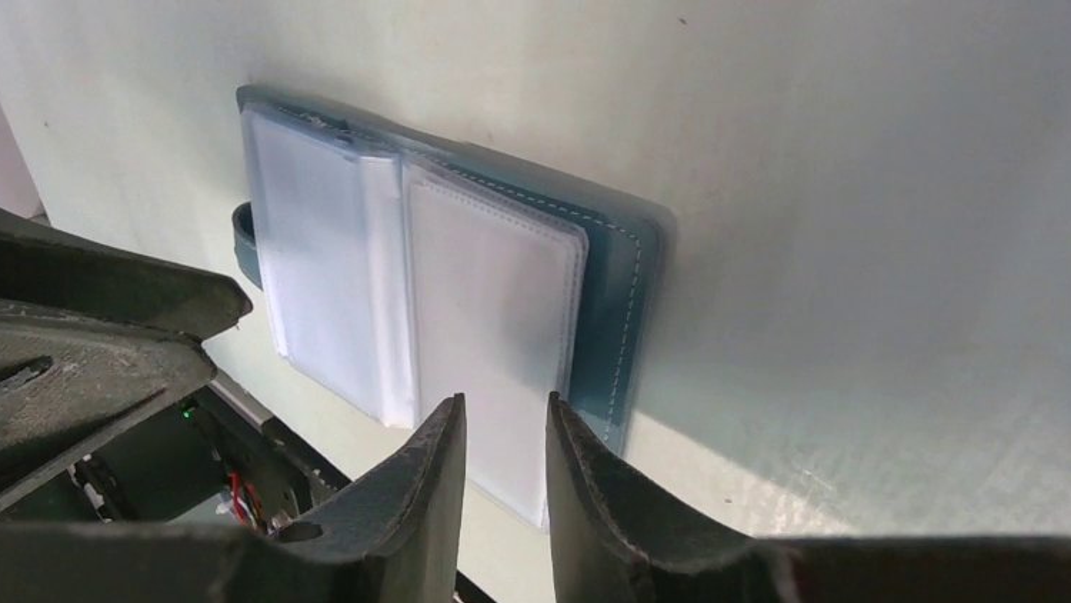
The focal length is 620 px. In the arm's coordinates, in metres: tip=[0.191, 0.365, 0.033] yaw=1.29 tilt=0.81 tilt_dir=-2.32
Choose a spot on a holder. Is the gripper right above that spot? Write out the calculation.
Holder: pixel (471, 299)
Going straight down, the gripper lands at: (541, 388)
Gap right in the picture ≈ -0.024 m
Gap up in the picture ≈ 0.017 m
Picture right, in the arm's axes = (cos(yaw), sin(yaw)) = (cos(1.29), sin(1.29)) = (0.277, 0.961)
Picture up, in the arm's axes = (-sin(yaw), cos(yaw)) = (-0.961, 0.277)
Move = gap right × picture right + gap up × picture up = -0.024 × (0.277, 0.961) + 0.017 × (-0.961, 0.277) = (-0.023, -0.018) m
Target = tip + move = (0.191, 0.365) + (-0.023, -0.018) = (0.168, 0.347) m
Distance to move = √((-0.023)² + (-0.018)²) = 0.029 m
Lined up (within 0.02 m)? 0.029 ≥ 0.02, so no
